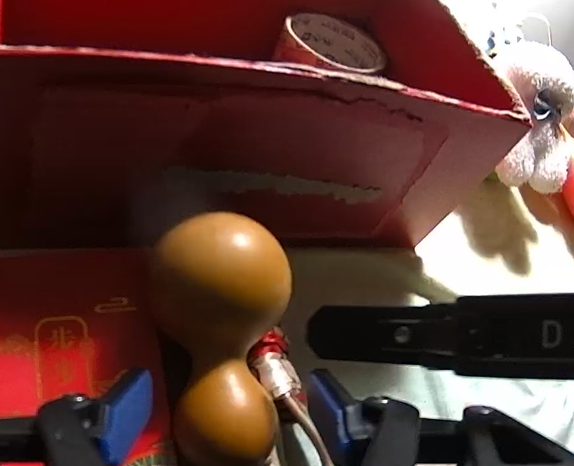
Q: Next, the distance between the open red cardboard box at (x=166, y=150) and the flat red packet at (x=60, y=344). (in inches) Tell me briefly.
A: I get 4 inches.
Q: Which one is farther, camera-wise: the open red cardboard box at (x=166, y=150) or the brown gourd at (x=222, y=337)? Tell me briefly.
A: My answer is the open red cardboard box.
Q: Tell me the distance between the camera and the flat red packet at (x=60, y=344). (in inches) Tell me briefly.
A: Maybe 7 inches.
